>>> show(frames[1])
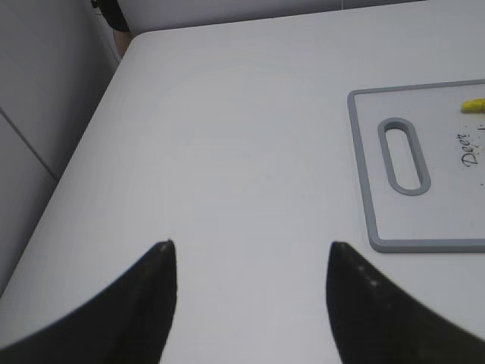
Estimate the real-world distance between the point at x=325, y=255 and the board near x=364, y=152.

About 136 millimeters.

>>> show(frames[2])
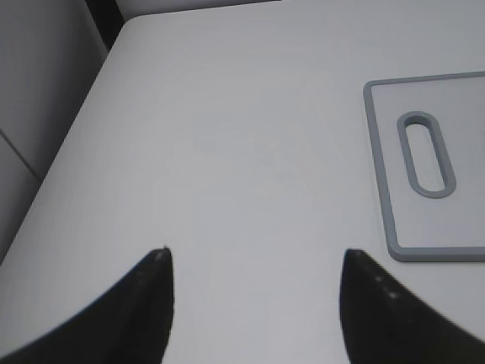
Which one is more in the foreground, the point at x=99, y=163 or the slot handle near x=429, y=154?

The slot handle near x=429, y=154 is in front.

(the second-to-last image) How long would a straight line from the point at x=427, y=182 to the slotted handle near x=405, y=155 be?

About 43 millimeters, straight-line.

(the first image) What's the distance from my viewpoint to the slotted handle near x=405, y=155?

413 millimeters.

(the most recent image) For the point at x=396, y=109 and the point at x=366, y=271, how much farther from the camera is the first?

Approximately 341 millimeters.

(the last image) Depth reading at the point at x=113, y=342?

Approximately 90 millimeters.

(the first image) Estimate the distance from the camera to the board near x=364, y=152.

The board near x=364, y=152 sits about 424 millimeters away.

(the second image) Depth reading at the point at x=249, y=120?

About 490 millimeters from the camera.

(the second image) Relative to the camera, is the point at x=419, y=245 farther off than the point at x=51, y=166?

no

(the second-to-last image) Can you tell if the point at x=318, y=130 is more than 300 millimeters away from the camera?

yes

